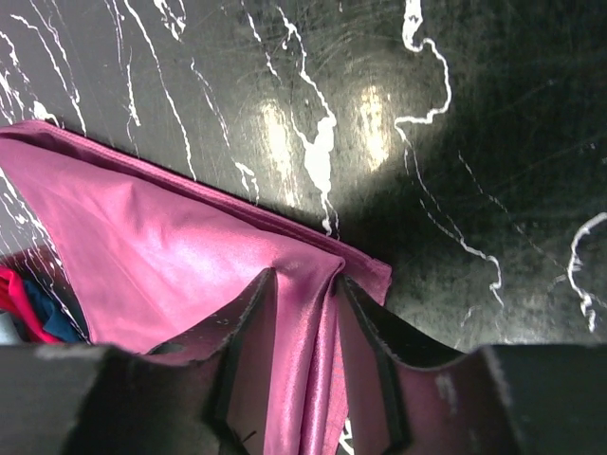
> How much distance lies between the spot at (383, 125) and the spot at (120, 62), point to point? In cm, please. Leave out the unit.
12.4
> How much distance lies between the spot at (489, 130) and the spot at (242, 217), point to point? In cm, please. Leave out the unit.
10.3
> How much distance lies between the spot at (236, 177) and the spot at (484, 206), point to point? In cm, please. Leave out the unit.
9.8
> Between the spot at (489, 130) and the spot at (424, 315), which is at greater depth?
spot at (424, 315)
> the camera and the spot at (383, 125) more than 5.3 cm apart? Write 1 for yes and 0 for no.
1
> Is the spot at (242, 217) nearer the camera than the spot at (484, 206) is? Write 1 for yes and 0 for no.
0
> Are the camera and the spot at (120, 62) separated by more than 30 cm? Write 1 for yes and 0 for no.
0
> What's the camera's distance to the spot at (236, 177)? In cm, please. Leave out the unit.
15.9
